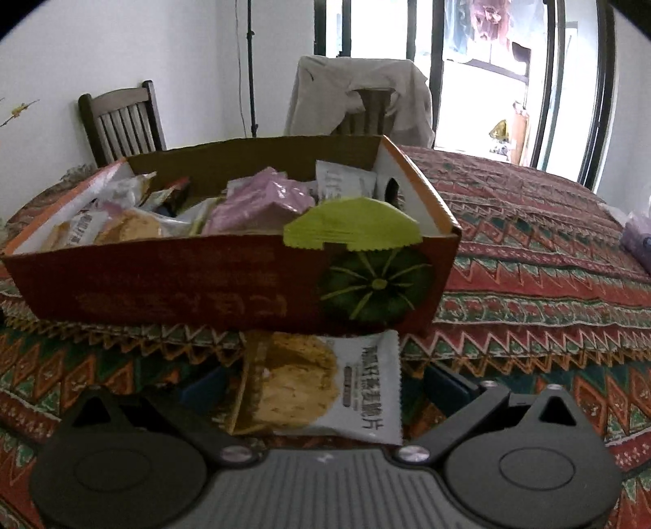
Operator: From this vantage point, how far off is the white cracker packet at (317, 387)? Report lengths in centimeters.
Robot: about 13.3 cm
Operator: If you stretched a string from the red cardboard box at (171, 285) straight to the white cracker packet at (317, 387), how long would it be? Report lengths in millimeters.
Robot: about 94 mm
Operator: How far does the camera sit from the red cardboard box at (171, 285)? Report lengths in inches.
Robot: about 5.8 in
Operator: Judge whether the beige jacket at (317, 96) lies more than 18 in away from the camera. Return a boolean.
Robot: true
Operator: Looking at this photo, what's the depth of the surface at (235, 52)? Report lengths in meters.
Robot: about 1.306 m
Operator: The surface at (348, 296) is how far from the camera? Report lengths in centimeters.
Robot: about 15.4 cm
